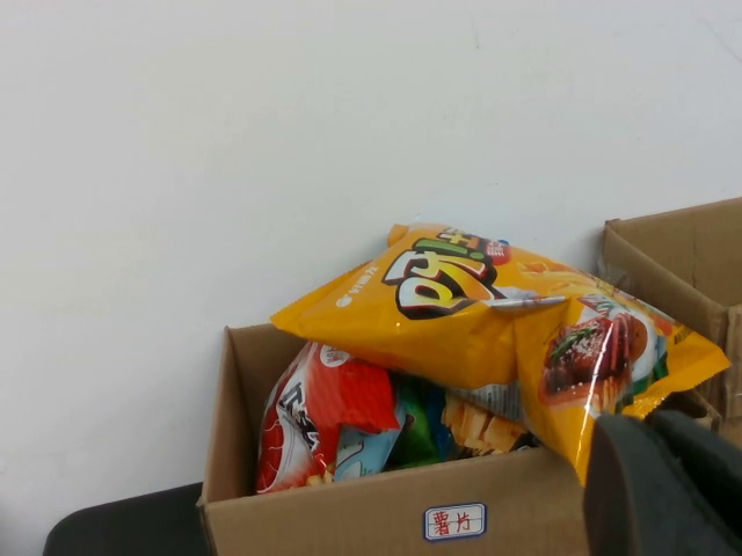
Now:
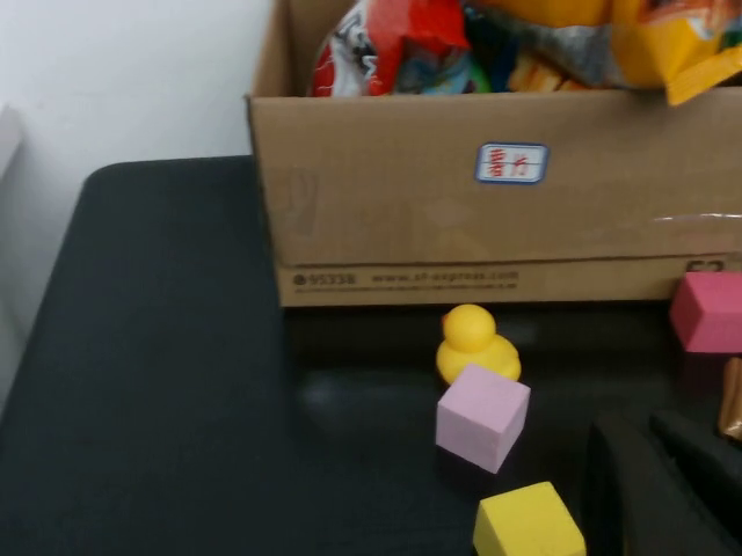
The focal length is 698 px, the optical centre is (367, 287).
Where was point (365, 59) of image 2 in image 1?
[309, 435]
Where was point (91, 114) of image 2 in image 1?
[52, 471]
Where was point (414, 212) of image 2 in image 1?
out of view
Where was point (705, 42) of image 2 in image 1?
[601, 417]
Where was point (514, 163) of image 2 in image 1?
[457, 521]
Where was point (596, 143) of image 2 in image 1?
[528, 494]
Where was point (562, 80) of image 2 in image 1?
[489, 417]
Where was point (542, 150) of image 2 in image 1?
[480, 506]
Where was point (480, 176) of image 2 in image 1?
[429, 536]
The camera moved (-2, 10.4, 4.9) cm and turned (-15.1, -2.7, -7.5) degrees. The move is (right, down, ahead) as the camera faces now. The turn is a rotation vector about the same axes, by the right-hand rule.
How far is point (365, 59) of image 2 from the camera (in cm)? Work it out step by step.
In image 1: (309, 435)
Lens distortion: small
Corrected for the turn = (309, 435) rotated by (15.1, 2.7, 7.5) degrees = (336, 243)
Parallax in y = 243 - 59 = 184 px
Pixels from centre = 243 - 287 = -44 px
Depth = (focal length * move down - pixels from centre * move ahead) / parallax = (698 * 10.4 - (-44) * 4.9) / 184 = (7259.2 - (-215.6)) / 184 = 7474.8 / 184 = 40.6 cm
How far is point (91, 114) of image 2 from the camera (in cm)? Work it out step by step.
In image 1: (52, 471)
Lens distortion: small
Corrected for the turn = (52, 471) rotated by (15.1, 2.7, 7.5) degrees = (90, 243)
Parallax in y = 243 - 114 = 129 px
Pixels from centre = 243 - 287 = -44 px
Depth = (focal length * move down - pixels from centre * move ahead) / parallax = (698 * 10.4 - (-44) * 4.9) / 129 = (7259.2 - (-215.6)) / 129 = 7474.8 / 129 = 57.9 cm
